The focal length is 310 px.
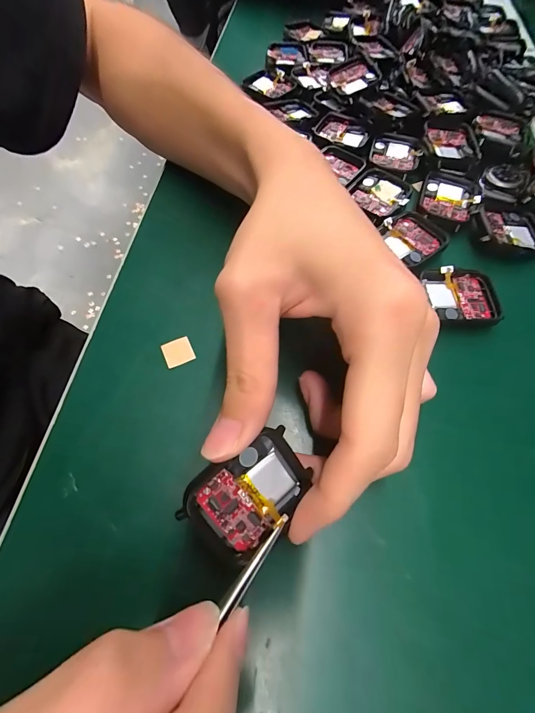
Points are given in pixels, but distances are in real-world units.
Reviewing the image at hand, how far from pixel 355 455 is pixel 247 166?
0.143 meters

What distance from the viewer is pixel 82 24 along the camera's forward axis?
0.206m

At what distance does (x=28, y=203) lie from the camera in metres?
1.264

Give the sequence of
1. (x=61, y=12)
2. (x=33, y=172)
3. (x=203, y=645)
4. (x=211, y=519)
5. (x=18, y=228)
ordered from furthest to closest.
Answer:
(x=33, y=172)
(x=18, y=228)
(x=61, y=12)
(x=211, y=519)
(x=203, y=645)

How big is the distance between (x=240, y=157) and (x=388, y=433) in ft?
0.491

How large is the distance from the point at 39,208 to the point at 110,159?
0.377 m

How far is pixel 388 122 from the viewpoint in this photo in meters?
0.240

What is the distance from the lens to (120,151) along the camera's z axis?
1.402 m

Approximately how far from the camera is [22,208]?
1.245 m

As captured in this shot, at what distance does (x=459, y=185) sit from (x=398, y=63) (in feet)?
0.435

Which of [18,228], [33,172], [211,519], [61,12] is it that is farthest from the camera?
[33,172]

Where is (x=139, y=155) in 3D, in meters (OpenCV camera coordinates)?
(-0.557, -0.873, 1.360)

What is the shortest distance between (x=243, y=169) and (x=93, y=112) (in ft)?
5.685

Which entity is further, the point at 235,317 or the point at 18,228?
the point at 18,228

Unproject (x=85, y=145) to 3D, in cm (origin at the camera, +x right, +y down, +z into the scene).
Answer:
(-83.3, -96.4, 143.6)

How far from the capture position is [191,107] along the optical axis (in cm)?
17.9

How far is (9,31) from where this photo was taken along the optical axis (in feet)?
0.604

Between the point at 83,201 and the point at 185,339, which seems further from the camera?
the point at 83,201

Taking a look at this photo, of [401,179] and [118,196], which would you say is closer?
[401,179]

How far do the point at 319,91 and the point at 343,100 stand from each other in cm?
2.8

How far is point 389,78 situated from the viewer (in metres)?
0.263

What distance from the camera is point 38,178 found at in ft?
4.311

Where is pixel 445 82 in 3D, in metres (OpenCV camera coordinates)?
(0.148, -0.228, 0.261)
